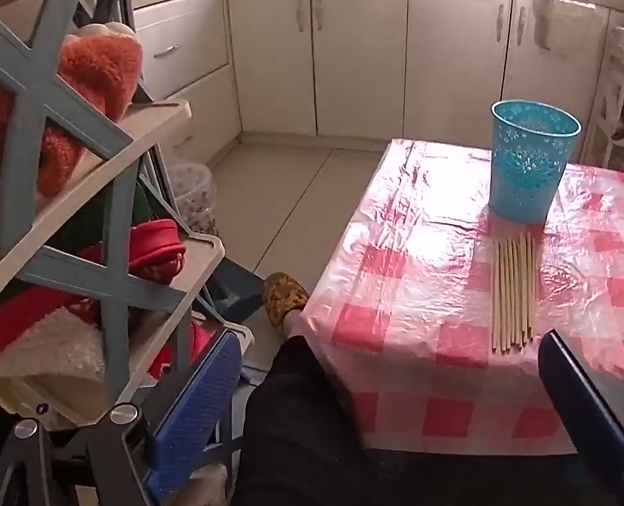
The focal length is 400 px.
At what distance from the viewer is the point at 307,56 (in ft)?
4.66

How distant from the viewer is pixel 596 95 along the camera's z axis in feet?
3.57

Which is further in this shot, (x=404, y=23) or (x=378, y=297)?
(x=404, y=23)

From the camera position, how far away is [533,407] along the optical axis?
363 millimetres

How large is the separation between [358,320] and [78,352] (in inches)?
11.21

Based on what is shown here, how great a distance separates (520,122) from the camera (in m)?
0.52

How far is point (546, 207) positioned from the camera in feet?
1.67

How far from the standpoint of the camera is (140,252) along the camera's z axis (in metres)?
0.31

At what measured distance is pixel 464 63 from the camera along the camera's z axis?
122.7cm

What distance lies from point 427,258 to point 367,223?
107 mm

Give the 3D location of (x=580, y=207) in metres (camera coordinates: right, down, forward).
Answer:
(0.443, -0.071, 0.544)

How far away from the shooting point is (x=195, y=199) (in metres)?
1.04

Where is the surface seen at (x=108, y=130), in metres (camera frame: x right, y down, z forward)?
(-0.150, -0.083, 0.248)

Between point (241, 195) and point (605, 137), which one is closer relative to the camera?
point (605, 137)

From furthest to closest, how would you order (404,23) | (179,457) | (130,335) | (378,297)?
1. (404,23)
2. (378,297)
3. (130,335)
4. (179,457)

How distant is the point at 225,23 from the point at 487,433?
1636 millimetres

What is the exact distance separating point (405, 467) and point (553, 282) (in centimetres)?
46.6

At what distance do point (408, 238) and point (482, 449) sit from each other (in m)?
0.30

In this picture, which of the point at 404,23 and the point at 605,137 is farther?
the point at 404,23

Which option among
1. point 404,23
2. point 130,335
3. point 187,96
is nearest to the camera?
point 130,335

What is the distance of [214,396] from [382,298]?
36.1cm

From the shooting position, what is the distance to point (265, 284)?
1.03 metres

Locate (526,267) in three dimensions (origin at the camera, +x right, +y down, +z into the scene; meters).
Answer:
(0.277, 0.022, 0.460)
